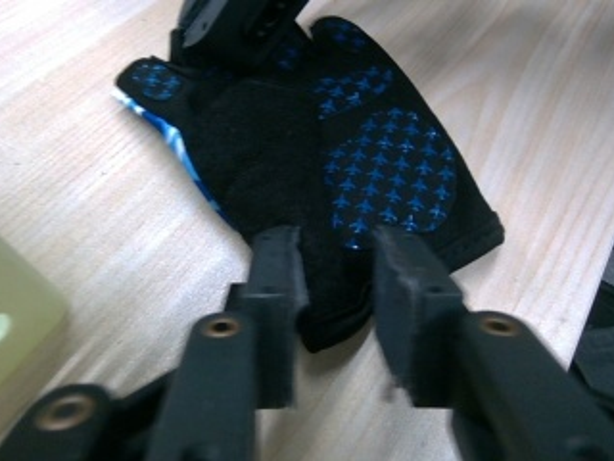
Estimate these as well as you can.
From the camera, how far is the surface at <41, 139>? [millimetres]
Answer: about 134 mm
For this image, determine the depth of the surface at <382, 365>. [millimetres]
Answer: about 107 mm
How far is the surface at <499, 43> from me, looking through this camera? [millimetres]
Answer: about 173 mm
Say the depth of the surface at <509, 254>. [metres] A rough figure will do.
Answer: about 0.13 m
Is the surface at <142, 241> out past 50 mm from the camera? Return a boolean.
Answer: true
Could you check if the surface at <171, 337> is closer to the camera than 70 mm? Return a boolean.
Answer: false
